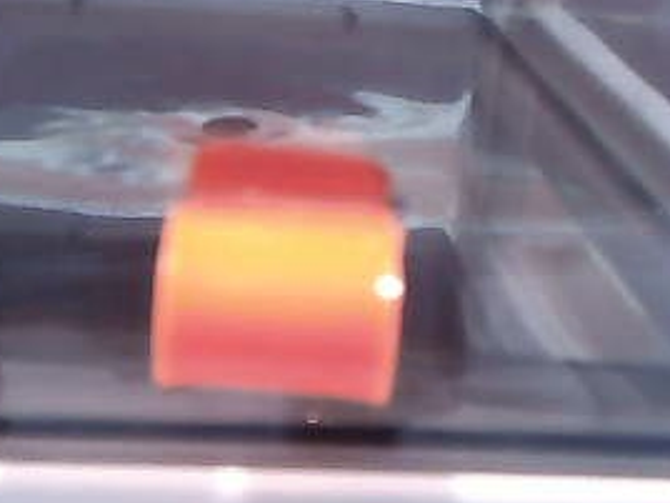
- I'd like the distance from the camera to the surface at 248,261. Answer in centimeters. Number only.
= 7.9
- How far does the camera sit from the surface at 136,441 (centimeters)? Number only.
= 9.2
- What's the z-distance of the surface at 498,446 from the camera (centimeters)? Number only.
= 9.9
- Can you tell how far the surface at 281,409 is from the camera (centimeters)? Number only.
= 9.4
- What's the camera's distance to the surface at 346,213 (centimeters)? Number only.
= 8.3
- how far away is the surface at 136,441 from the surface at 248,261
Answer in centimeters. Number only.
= 2.3
